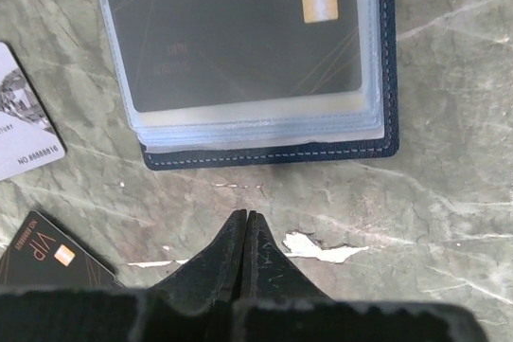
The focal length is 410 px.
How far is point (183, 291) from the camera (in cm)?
7.8
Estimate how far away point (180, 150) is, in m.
0.17
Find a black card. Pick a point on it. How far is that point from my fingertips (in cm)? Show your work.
Where the fingertips would meet: at (250, 221), depth ≈ 14.9 cm
Black card: at (236, 11), depth ≈ 13.5 cm
Forward = object depth - fingertip depth = 13.5 - 14.9 = -1.4 cm
Right of the fingertips ≈ -0.4 cm
Down from the fingertips ≈ -7.1 cm
Total distance = sqrt(forward^2 + right^2 + down^2) = sqrt((-1.4)^2 + (-0.4)^2 + (-7.1)^2) = 7.2 cm
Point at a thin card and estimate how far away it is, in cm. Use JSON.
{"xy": [4, 139], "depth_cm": 19.0}
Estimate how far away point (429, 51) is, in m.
0.14
